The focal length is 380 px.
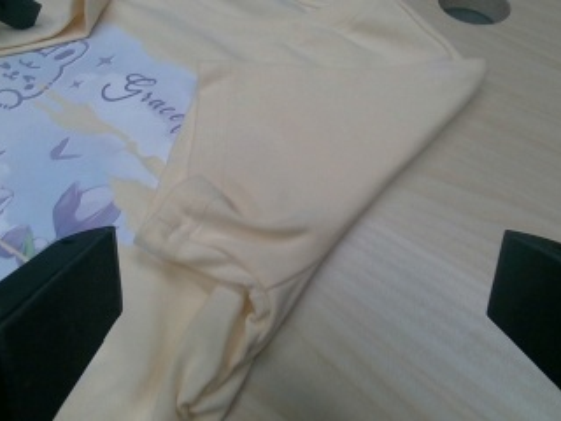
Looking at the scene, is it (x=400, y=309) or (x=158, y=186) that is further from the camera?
(x=158, y=186)

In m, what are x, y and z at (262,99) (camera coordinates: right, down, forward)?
(-0.011, -0.066, 0.224)

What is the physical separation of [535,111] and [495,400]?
165 mm

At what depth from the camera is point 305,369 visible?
0.498 ft

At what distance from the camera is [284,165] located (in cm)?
20.0

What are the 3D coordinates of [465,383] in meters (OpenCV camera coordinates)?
(0.072, 0.067, 0.150)

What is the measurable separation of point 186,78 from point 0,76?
118 millimetres

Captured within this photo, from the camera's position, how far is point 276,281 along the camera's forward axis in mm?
152

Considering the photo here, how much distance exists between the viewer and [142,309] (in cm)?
15.8

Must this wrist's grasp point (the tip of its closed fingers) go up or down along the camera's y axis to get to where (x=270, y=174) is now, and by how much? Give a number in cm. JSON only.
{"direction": "up", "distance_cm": 2.5}

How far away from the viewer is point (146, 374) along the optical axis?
0.476 feet

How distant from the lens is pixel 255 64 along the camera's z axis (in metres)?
0.24

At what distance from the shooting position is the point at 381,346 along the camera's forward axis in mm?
157

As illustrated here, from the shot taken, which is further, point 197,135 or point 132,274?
point 197,135

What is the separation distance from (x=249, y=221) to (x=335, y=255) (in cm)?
4.4

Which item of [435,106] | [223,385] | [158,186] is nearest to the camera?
[223,385]

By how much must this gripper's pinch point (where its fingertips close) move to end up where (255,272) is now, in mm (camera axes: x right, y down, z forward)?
(-15, 18, 40)

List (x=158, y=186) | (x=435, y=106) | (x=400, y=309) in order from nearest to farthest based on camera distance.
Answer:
(x=400, y=309) → (x=158, y=186) → (x=435, y=106)

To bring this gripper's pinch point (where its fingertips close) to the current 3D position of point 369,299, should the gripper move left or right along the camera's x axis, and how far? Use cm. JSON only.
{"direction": "right", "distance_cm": 3.4}

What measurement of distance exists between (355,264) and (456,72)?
134 millimetres

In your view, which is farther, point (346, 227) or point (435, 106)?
point (435, 106)

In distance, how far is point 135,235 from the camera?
16.3 cm

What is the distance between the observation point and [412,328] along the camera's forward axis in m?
0.16

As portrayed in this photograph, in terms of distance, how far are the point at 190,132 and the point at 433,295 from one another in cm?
14.8

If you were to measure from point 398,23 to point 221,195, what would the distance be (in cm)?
17.1

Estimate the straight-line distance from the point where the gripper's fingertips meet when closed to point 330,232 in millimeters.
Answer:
63

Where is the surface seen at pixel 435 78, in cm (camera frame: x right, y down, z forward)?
(9.1, -7.7, 22.5)
